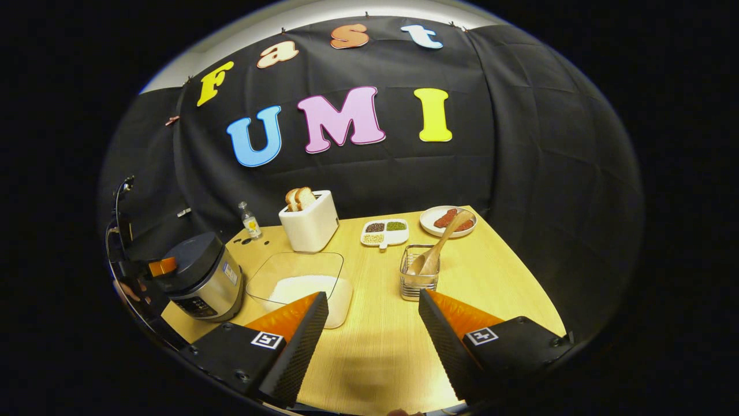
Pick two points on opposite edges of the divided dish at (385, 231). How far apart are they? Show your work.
Real span ≈ 16.6 cm
Edge pixels: (360, 236), (409, 232)
Span in pixels = √((409 - 360)² + (236 - 232)²) = 49 px
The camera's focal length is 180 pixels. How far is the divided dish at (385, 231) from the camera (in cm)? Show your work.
Distance from the camera = focal length · real span / span in pixels = 180 · 16.6 / 49 = 61.0 cm
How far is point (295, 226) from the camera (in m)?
0.54
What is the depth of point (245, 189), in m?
0.82
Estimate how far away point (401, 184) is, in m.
0.85
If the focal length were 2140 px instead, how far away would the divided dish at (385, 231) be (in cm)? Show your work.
Distance from the camera = focal length · real span / span in pixels = 2140 · 16.6 / 49 = 725.0 cm
